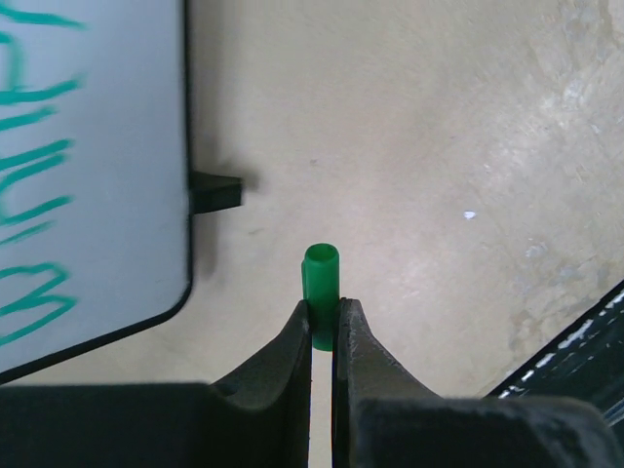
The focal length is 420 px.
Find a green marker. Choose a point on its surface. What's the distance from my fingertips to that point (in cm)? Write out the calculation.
Where the fingertips would meet: at (334, 309), depth ≈ 14.8 cm
Green marker: at (320, 265), depth ≈ 12.8 cm
Forward = object depth − fingertip depth = 12.8 − 14.8 = -2.0 cm
Right of the fingertips ≈ -0.3 cm
Down from the fingertips ≈ -1.7 cm
Distance = √(forward² + right² + down²) = √((-2.0)² + (-0.3)² + (-1.7)²) = 2.6 cm
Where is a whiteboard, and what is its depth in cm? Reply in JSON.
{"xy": [64, 214], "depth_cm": 17.1}
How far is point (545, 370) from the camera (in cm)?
26.4
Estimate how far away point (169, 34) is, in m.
0.182
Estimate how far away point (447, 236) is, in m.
0.241
